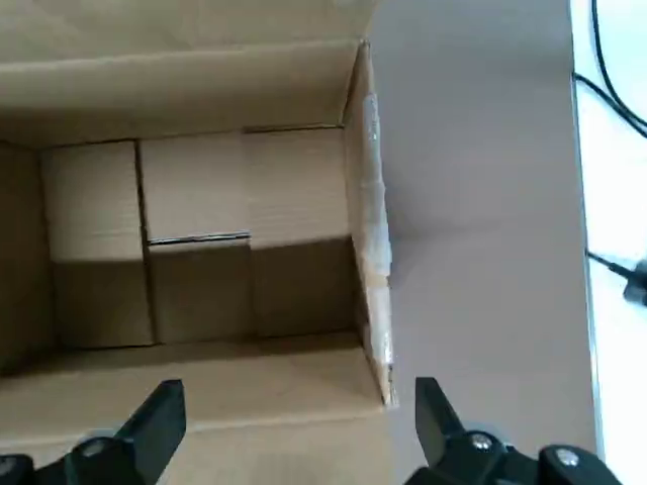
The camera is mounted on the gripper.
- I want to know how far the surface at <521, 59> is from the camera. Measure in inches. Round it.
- 17 in, roughly.
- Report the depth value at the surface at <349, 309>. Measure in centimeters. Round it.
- Roughly 43 cm from the viewpoint.
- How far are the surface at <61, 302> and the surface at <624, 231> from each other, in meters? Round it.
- About 0.63 m, straight-line.
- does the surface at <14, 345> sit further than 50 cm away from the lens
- no
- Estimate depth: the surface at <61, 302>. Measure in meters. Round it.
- Close to 0.43 m.
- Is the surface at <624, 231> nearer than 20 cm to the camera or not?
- no
